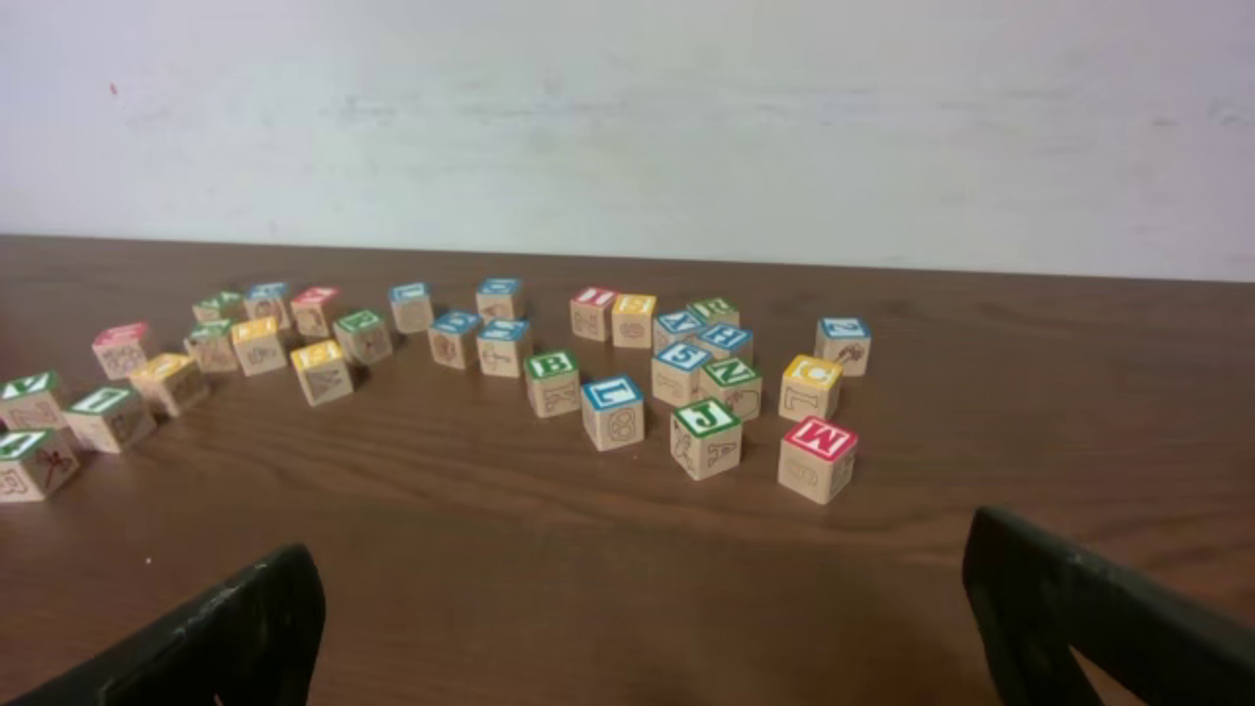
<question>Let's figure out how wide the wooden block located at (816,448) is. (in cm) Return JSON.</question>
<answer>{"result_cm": 3.9}</answer>
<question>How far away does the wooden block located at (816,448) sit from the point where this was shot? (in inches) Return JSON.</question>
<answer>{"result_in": 13.1}</answer>
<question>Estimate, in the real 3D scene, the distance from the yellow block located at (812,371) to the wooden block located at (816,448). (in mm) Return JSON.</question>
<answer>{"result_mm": 74}</answer>
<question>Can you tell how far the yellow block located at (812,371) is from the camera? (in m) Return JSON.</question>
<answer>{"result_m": 0.393}</answer>
